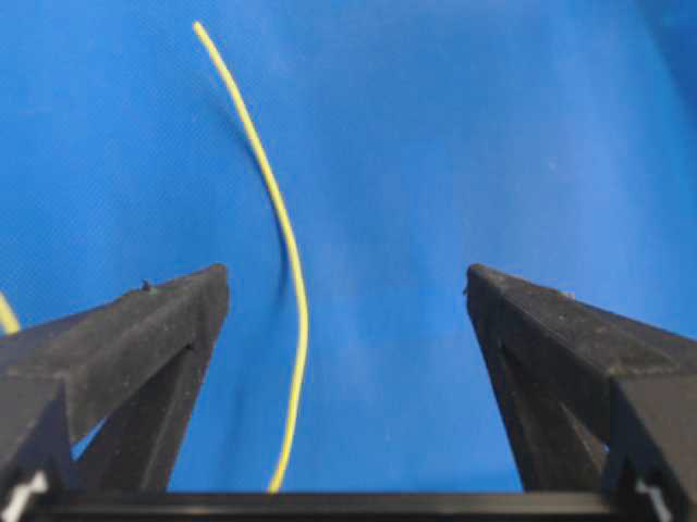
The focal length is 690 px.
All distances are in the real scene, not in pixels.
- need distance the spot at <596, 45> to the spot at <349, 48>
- 10.6 cm.
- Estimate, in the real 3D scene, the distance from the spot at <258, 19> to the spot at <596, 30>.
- 13.8 cm.
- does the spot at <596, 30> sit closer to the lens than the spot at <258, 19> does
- Nope.
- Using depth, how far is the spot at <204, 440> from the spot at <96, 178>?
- 9.0 cm.
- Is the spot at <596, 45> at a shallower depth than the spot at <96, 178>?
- Nope.
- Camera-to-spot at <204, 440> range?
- 22.1 cm.
